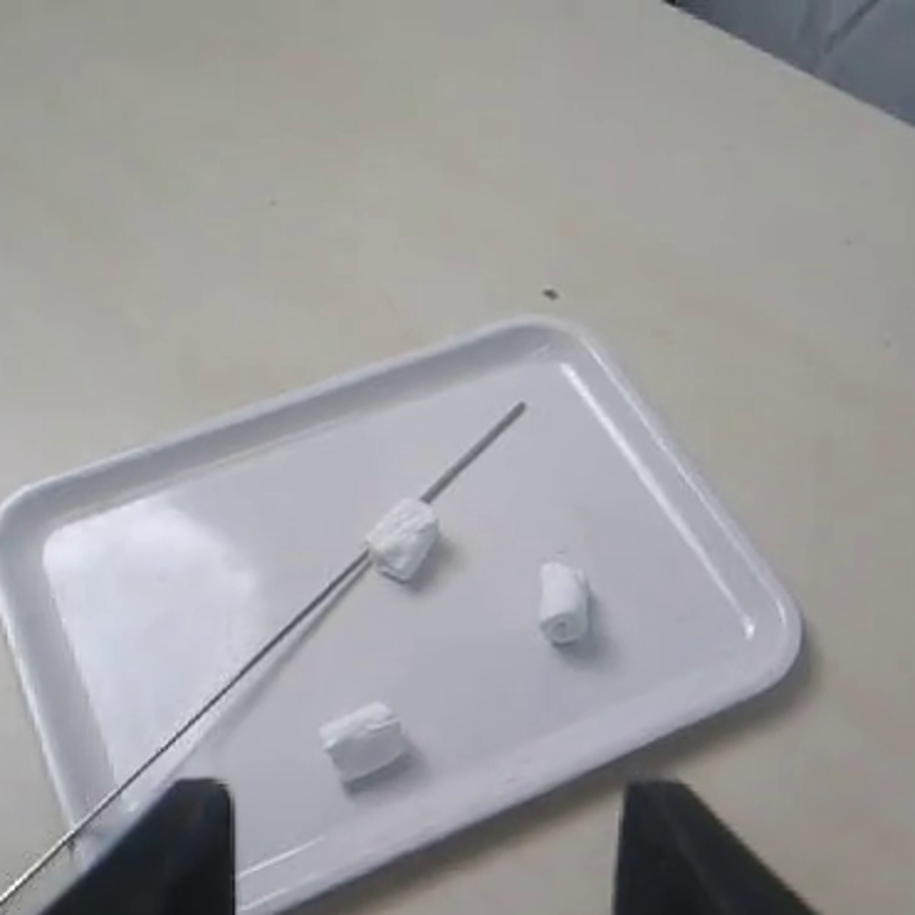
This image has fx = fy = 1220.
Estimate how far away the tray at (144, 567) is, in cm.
45.4
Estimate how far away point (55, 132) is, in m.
0.637
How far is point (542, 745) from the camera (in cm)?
42.6
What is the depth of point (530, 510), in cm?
48.7
